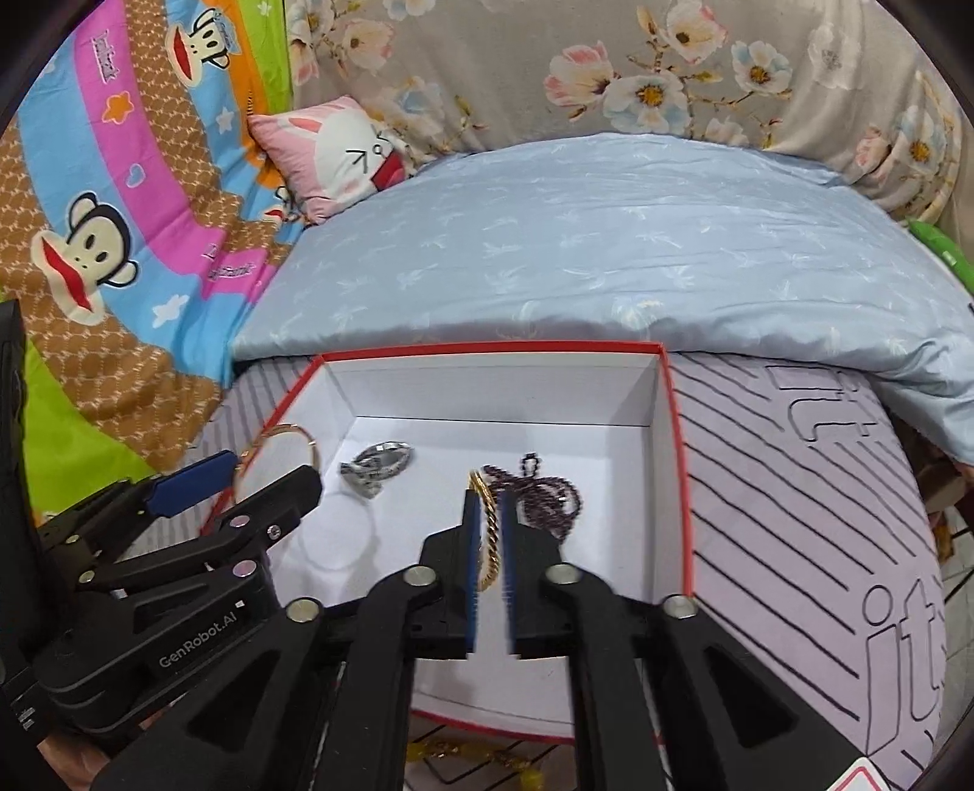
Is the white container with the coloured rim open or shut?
It is open.
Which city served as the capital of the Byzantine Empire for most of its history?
Constantinople
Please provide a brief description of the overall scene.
Two black grippers are working over a shallow white box with a red rim, which holds a few pieces of jewellery or similar accessories. The box rests on a pale sheet with dark line patterns. Behind it are light blue bedding, a pink and white cushion, and colourful printed fabrics.
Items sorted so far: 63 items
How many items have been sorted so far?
63 items
Before I do anything, I need to know how wide the silver watch at [378, 464] is.
2.6 centimetres
Please give distance of the striped lilac sheet at [792, 487] from the silver watch at [378, 464].
26.3 centimetres
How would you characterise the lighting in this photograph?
The scene is evenly and adequately lit.
depth of the striped lilac sheet at [792, 487]
16.7 centimetres
